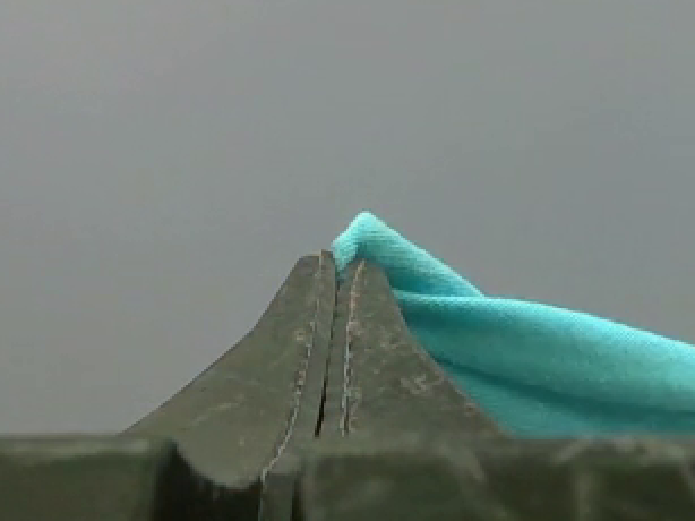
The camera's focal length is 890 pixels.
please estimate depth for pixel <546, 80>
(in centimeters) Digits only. 62.9
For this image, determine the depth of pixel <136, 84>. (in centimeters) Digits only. 59.9
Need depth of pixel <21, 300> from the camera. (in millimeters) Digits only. 634
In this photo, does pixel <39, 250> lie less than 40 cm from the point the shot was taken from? nope
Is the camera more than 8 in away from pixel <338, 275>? nope
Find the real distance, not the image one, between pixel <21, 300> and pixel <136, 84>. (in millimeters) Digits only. 173
